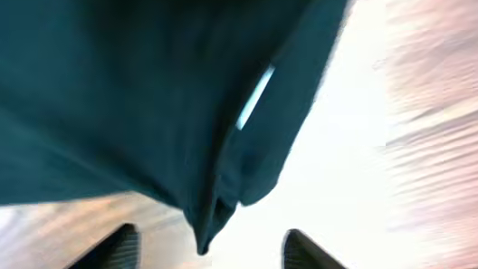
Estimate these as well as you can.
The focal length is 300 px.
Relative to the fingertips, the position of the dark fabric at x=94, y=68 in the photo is higher.
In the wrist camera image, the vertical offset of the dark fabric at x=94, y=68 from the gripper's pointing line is 36 millimeters up.
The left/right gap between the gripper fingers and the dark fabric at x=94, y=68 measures 61 millimeters left.
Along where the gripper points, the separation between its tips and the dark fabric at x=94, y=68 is 83 millimeters.
